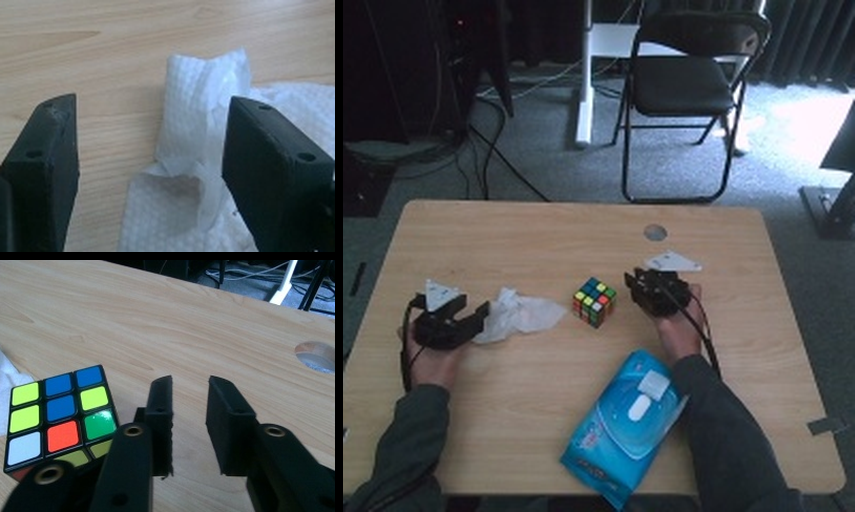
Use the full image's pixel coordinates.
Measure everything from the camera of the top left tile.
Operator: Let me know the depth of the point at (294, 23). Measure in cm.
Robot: Close to 25.3 centimetres.
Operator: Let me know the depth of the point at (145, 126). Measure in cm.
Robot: Close to 17.8 centimetres.
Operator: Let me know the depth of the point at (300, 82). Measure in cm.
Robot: Close to 21.8 centimetres.
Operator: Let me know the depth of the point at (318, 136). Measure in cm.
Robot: Close to 18.0 centimetres.
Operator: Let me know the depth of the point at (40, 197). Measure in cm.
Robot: Close to 7.3 centimetres.
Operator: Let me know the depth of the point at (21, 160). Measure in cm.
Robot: Close to 7.1 centimetres.
